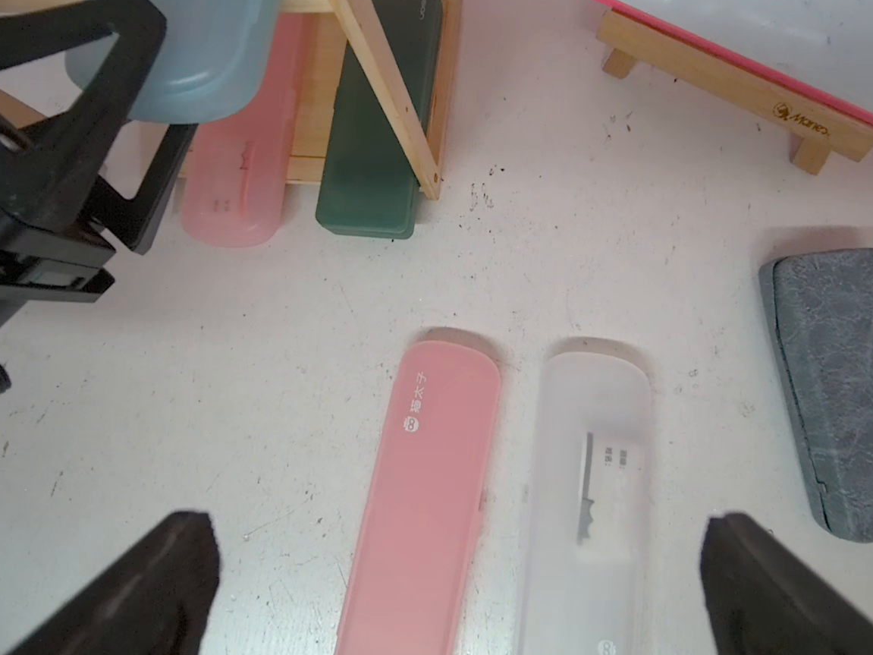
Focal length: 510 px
Out of the grey block at (833, 309) and the pink case at (423, 508), the one positioned closer to the gripper's fingertips is the pink case.
In image terms, to be aligned with the gripper, the dark green case at (367, 186) must travel to the right.
Vertical direction in the photo, the pink case at (423, 508) to the dark green case at (367, 186): up.
